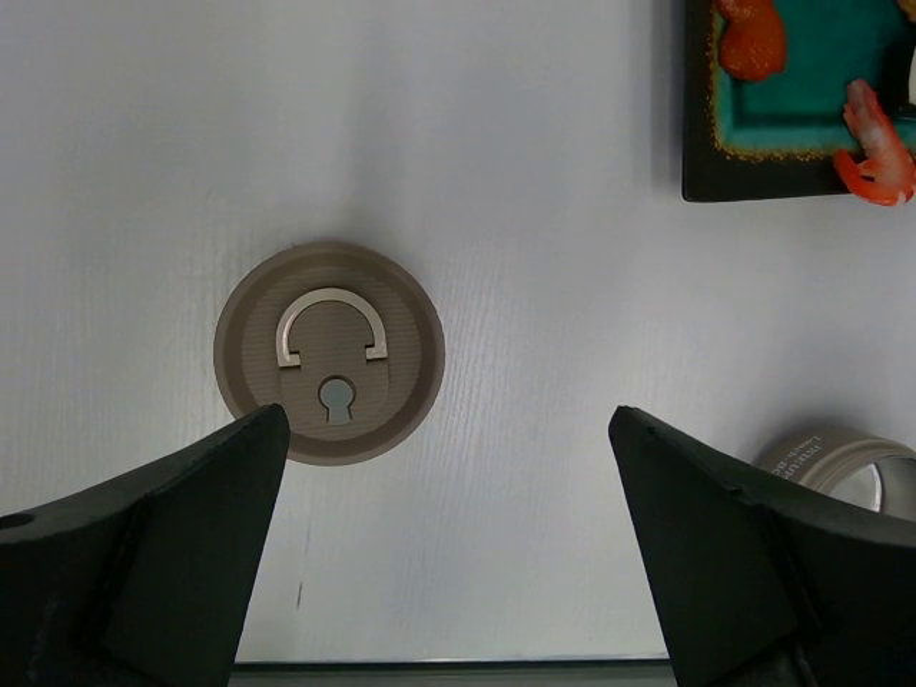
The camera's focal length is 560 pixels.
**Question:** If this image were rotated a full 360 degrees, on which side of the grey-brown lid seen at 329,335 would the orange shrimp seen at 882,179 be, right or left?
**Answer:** right

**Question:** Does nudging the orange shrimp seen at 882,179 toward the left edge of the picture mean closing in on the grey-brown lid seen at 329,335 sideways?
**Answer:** yes

